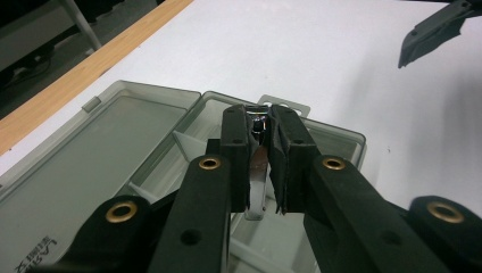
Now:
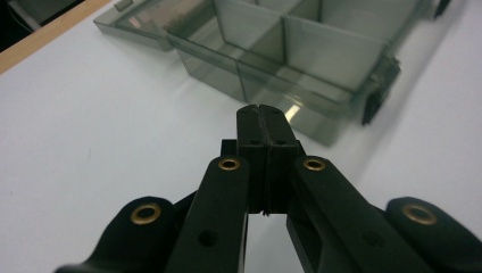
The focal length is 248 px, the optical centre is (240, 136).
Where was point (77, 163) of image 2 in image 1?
out of view
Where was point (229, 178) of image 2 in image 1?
on the gripper
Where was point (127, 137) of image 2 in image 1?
out of view
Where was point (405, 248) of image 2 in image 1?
on the gripper
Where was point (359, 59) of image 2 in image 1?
out of view
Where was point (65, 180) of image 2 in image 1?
out of view
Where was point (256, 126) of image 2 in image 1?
on the gripper
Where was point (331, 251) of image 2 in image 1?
on the gripper
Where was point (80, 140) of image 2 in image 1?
out of view
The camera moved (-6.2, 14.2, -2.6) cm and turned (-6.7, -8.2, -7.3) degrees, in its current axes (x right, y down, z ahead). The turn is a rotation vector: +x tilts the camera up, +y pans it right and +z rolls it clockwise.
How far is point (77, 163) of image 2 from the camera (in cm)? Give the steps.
Same point in image 1: out of view, so can't triangulate
Estimated depth ≈ 17.0 cm
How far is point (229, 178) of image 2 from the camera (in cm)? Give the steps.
Same point in image 1: it moves with the camera, so can't triangulate
Estimated depth ≈ 7.0 cm
